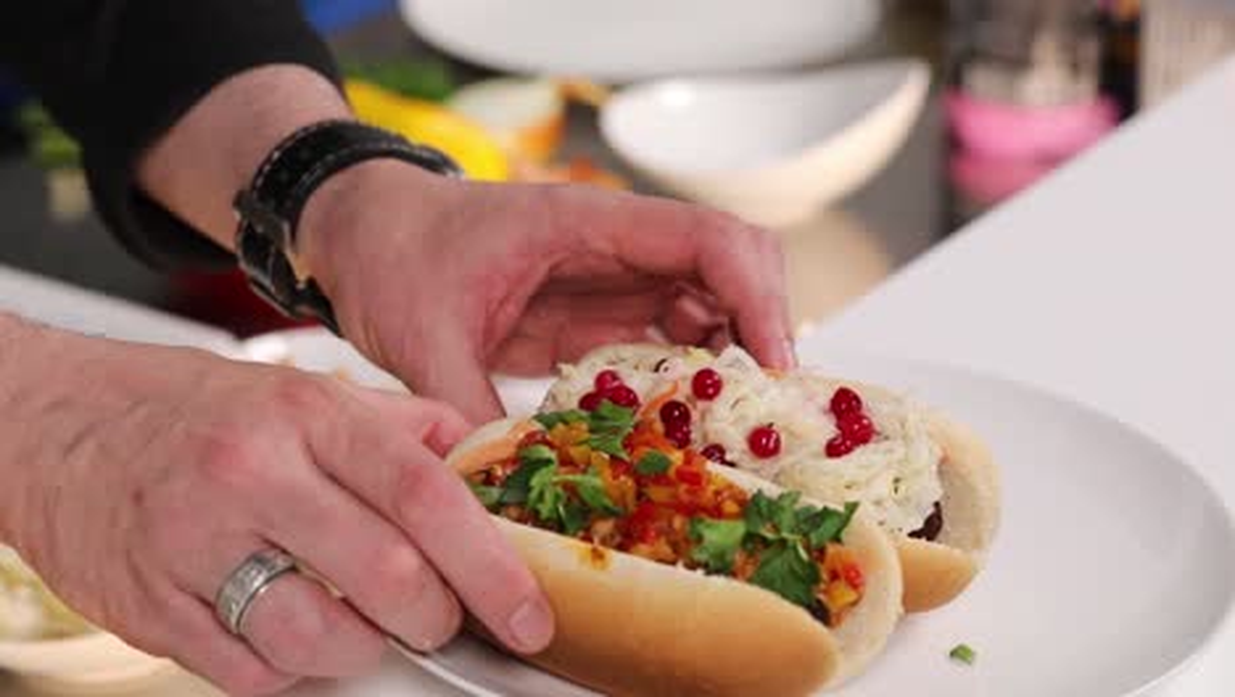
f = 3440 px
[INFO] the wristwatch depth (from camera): 44 inches
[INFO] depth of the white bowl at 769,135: 60 inches
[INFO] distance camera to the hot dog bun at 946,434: 40 inches
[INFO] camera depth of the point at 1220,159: 48 inches
